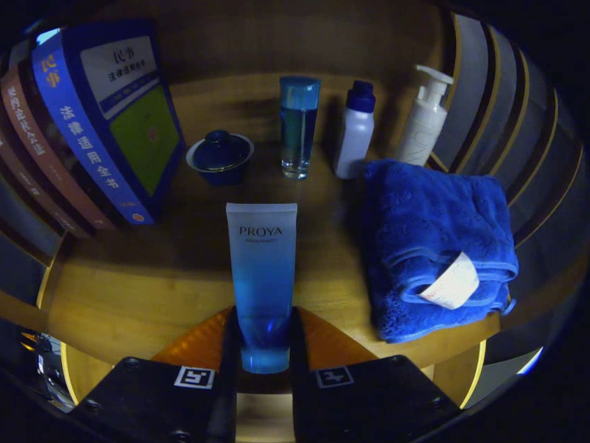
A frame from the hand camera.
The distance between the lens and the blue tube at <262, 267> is 0.10 meters.
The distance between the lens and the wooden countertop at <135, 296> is 0.16 meters.
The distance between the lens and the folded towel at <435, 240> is 0.13 meters.
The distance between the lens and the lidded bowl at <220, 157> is 0.21 meters.
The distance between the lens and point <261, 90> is 0.23 meters.
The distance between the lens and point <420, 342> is 0.15 meters.
